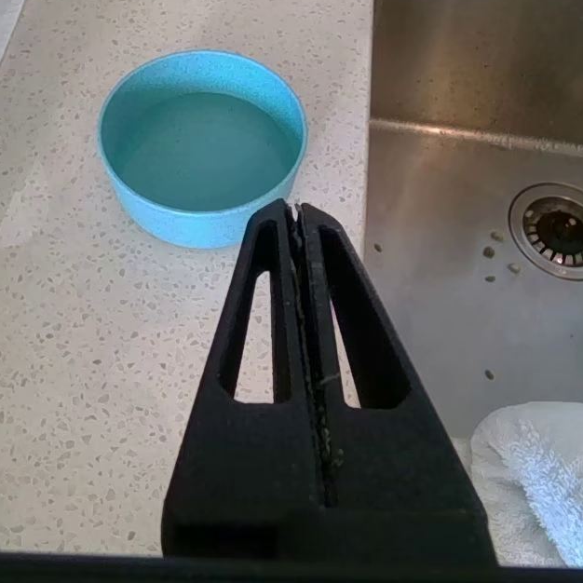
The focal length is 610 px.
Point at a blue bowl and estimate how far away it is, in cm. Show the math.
Pixel: (203, 134)
Opposite edges: (126, 211), (273, 73)
Apparent span = √((273 − 126)² + (211 − 73)²) = 202 px
Real span ≈ 11.9 cm
Distance from the camera = focal length × real span / apparent span = 610 × 11.9 / 202 = 35.9 cm
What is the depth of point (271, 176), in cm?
35.6
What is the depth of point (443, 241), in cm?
53.4
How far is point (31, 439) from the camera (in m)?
0.295
